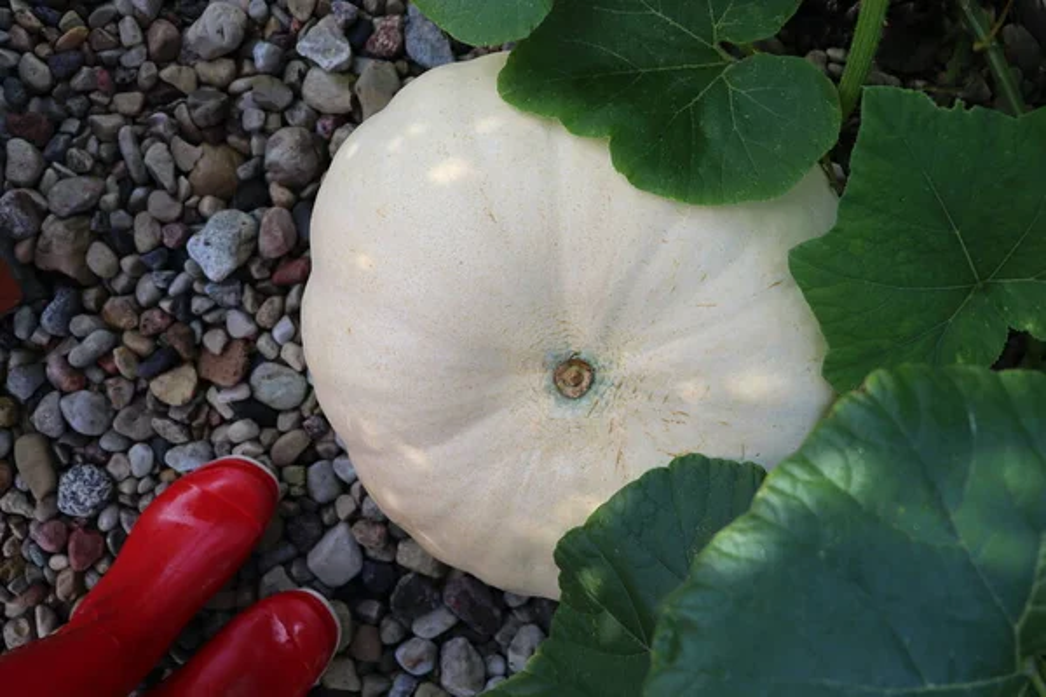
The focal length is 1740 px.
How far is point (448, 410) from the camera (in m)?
1.191
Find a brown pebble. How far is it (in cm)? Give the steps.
Position in the image: (65, 248)
Edges: (54, 216), (82, 283)
Apparent size = √((82 - 54)² + (283 - 216)²) = 73 px
Physical size ≈ 6.1 cm
Distance = focal length · physical size / apparent size = 1740 · 6.1 / 73 = 145.4 cm
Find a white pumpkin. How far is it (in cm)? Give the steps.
Position in the image: (543, 326)
Edges: (312, 274), (830, 394)
Apparent size = √((830 - 312)² + (394 - 274)²) = 532 px
Physical size ≈ 36.0 cm
Distance = focal length · physical size / apparent size = 1740 · 36.0 / 532 = 117.7 cm
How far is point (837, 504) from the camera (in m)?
0.940
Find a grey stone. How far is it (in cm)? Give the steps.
Position in the image: (224, 243)
Edges: (201, 267), (250, 216)
Apparent size = √((250 - 201)² + (267 - 216)²) = 71 px
Physical size ≈ 5.9 cm
Distance = focal length · physical size / apparent size = 1740 · 5.9 / 71 = 144.6 cm
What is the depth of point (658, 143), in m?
1.159
